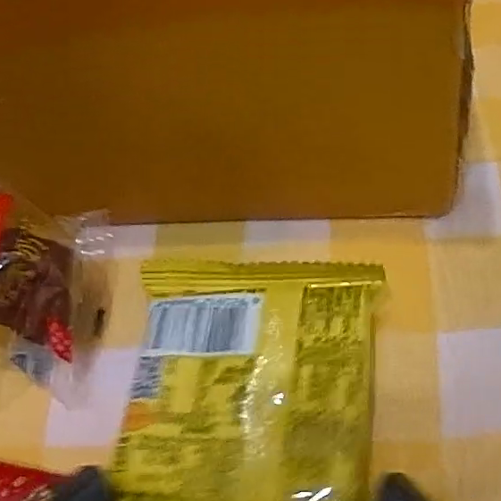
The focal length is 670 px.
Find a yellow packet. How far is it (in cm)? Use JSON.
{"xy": [255, 406], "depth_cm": 16.0}
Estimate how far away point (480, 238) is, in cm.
19.3
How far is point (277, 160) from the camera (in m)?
0.19
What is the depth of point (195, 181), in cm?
19.8
